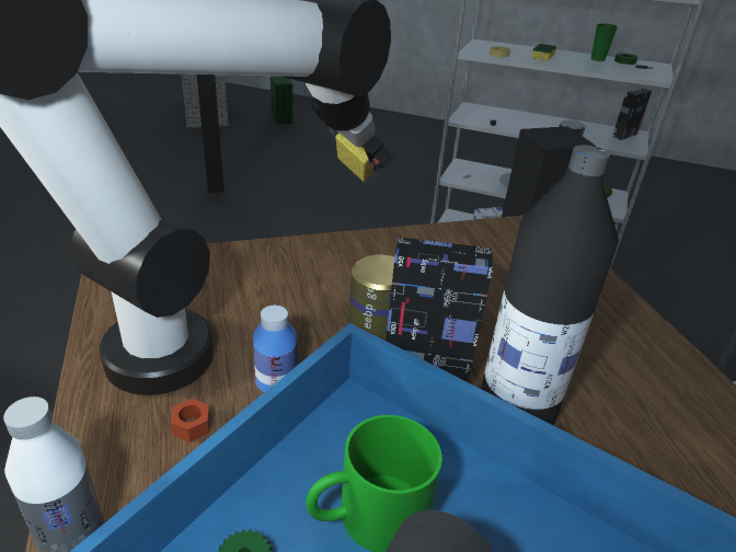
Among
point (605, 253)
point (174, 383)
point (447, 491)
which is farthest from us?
point (174, 383)

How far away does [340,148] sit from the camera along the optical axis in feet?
3.081

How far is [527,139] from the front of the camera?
6.013 feet

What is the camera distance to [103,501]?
562 mm

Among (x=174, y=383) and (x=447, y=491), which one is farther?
(x=174, y=383)

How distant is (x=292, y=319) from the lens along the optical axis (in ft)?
2.653

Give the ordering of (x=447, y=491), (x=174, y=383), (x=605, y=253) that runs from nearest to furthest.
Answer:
(x=605, y=253) < (x=447, y=491) < (x=174, y=383)

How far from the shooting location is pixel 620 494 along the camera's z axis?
22.06 inches

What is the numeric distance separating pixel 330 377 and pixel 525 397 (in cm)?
21.0

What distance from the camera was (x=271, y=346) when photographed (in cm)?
65.3

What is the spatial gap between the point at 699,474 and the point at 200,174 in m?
2.571

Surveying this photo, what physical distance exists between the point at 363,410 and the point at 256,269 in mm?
317

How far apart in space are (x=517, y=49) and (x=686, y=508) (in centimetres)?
193.2

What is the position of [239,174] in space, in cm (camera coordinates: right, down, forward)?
(-62.2, -48.8, 286.5)

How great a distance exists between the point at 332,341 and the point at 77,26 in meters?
0.387

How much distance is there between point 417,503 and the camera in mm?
505

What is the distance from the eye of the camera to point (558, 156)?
1.773 meters

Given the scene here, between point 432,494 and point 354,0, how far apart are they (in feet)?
1.603

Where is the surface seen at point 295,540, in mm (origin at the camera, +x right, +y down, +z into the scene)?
(-67, 240, 543)

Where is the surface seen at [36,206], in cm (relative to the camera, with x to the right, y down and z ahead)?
(-142.5, -29.9, 249.9)

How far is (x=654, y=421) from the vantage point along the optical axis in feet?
2.306

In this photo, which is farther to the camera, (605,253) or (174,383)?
(174,383)
